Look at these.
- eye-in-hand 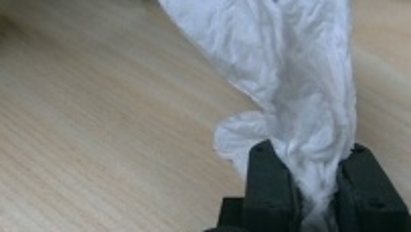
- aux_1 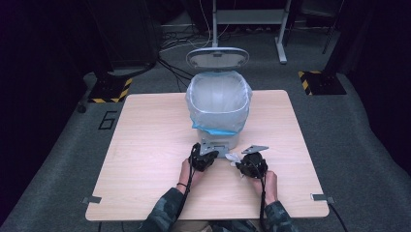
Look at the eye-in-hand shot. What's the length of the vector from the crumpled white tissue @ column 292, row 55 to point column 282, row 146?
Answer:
1.8 cm
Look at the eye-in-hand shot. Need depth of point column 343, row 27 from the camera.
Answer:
8.4 cm
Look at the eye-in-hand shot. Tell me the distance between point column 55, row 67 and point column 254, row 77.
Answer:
9.4 cm
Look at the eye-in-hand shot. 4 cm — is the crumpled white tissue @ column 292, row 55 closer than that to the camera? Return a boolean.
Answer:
false
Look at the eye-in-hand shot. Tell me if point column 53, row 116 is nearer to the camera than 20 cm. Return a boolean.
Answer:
true
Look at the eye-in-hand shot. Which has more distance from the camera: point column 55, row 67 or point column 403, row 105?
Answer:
point column 55, row 67
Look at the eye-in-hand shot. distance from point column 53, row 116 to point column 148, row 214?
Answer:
4.7 cm
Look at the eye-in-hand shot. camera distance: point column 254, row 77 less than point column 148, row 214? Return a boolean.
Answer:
true
